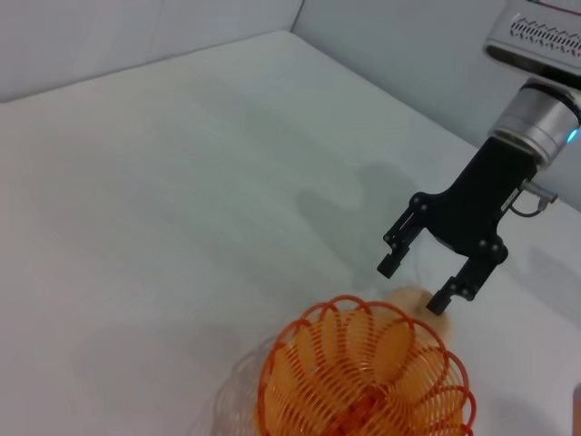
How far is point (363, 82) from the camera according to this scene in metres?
0.929

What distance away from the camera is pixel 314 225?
0.557m

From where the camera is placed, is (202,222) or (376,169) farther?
(376,169)

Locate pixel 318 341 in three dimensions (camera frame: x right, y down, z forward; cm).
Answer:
(2.5, 9.0, 41.2)

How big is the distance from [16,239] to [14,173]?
0.073 meters

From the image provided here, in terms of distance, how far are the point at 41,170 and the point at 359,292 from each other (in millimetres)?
291

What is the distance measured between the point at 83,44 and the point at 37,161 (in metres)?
0.150

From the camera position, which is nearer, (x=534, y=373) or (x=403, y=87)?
(x=534, y=373)

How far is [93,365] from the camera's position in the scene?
0.344 m

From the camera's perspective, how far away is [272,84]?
2.531 feet

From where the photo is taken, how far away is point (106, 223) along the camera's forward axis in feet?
1.438

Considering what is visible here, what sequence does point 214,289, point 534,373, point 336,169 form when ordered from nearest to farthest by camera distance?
1. point 214,289
2. point 534,373
3. point 336,169

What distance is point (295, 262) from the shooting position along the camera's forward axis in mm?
502

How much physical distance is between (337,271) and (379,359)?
11.6 centimetres

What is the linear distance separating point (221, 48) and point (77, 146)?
355 millimetres

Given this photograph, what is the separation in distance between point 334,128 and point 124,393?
0.497 metres

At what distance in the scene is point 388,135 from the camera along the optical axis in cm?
80.3

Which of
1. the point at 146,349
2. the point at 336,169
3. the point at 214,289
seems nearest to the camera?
the point at 146,349

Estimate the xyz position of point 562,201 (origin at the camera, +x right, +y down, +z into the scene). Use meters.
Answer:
(0.445, -0.031, 0.894)

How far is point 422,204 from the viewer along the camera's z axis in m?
0.446

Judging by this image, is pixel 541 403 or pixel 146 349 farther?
pixel 541 403

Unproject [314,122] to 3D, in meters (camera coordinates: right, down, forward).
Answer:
(0.040, -0.131, 0.736)

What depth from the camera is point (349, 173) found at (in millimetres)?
670
